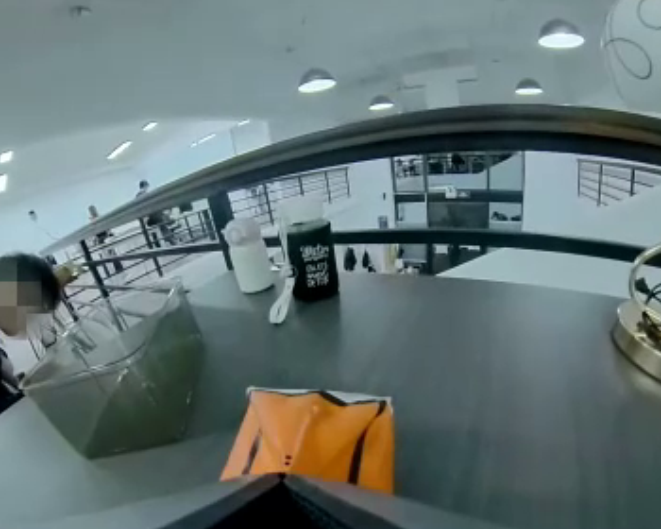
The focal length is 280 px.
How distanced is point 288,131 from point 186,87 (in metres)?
2.434

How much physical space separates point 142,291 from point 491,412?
427 mm

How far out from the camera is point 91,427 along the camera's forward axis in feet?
0.555

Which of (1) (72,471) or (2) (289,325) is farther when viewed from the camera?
(2) (289,325)

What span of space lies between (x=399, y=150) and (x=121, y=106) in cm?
379.6

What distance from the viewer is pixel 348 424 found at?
0.119 m

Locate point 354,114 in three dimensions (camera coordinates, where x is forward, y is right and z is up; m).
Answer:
(5.941, 0.529, 3.114)

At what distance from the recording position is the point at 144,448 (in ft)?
0.617

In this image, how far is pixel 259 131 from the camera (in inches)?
213.87

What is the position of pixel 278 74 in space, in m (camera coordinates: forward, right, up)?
(4.347, -0.725, 3.055)

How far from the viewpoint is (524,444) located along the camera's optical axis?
166mm

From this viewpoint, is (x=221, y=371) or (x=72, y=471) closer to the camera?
(x=72, y=471)

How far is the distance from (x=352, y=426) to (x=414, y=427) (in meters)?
0.109

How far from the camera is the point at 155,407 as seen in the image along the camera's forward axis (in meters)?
0.186

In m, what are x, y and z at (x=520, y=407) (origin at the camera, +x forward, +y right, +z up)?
(0.200, 0.162, -0.107)

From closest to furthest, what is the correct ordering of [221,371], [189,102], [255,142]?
[221,371], [189,102], [255,142]

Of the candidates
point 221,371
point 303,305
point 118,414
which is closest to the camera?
point 118,414

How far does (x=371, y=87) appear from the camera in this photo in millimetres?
5459

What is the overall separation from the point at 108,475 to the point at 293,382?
0.197 metres

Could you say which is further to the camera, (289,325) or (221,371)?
(289,325)

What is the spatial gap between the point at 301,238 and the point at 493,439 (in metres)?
0.329

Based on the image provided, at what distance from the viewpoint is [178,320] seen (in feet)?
0.943

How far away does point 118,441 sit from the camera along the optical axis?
179mm
